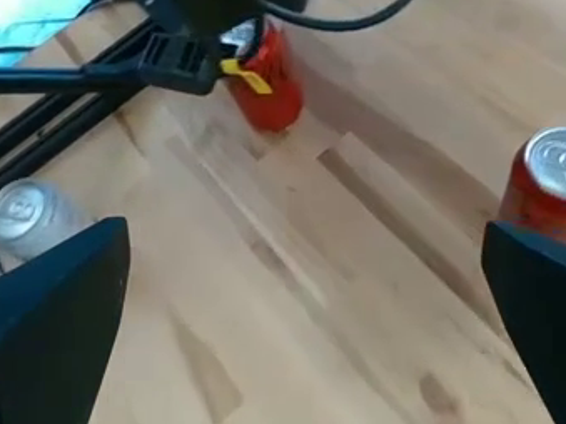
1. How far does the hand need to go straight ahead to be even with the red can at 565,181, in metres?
0.205
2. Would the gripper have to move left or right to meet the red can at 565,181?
right
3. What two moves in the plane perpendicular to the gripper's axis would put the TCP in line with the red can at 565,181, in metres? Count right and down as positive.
(0.170, 0.080)
